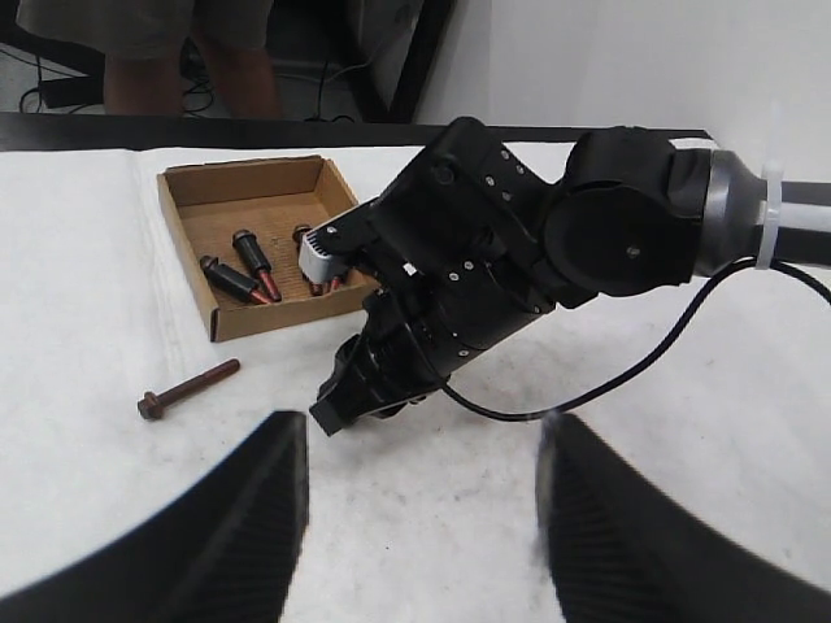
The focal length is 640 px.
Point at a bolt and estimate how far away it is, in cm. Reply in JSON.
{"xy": [151, 405], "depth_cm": 42.0}
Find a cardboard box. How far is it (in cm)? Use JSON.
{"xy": [266, 197], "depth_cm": 60.0}
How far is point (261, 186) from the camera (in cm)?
58.9
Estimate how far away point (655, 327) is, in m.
0.637
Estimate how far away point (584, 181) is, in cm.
28.0
